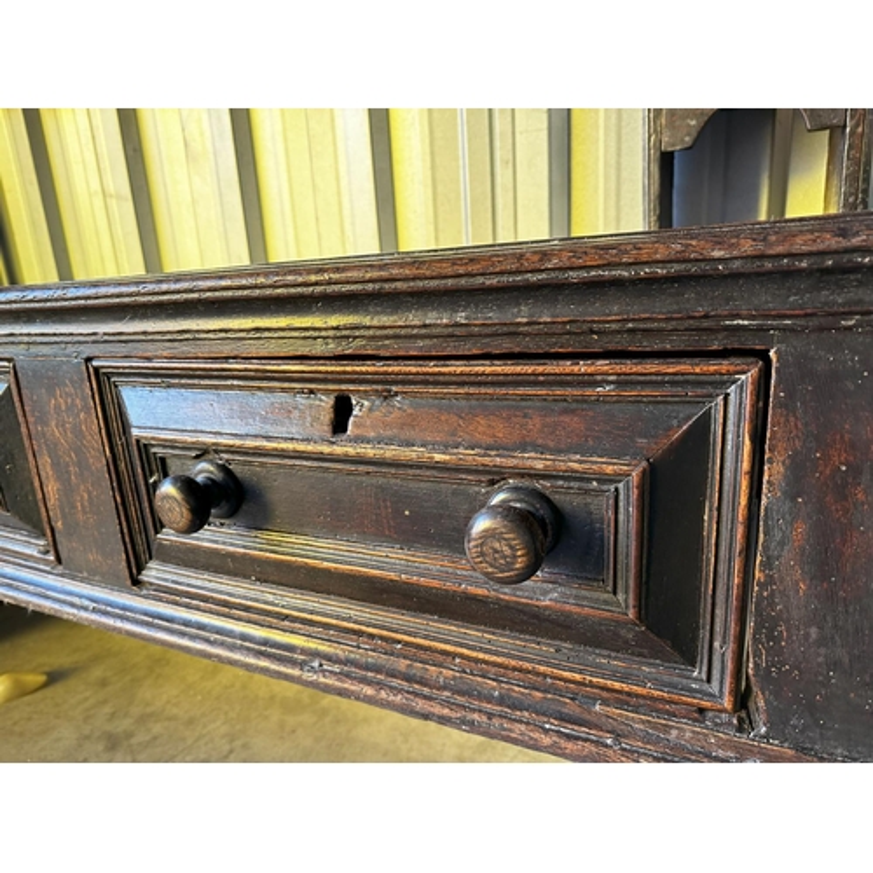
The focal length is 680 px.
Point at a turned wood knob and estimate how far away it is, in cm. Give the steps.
Location: (512, 535)
Edges: (482, 575), (540, 493)
Size in pixels = √((540 − 482)² + (575 − 493)²) = 100 px
Real size ≈ 5.6 cm
Depth = focal length × real size ÷ size in pixels = 680 × 5.6 ÷ 100 = 38.1 cm
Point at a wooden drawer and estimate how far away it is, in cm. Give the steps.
Location: (440, 468)
Edges: (116, 458), (744, 542)
Size in pixels = √((744 − 116)² + (542 − 458)²) = 634 px
Real size ≈ 39.9 cm
Depth = focal length × real size ÷ size in pixels = 680 × 39.9 ÷ 634 = 42.8 cm
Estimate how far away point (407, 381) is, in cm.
42.6
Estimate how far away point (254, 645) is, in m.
0.528
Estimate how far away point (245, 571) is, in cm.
53.2
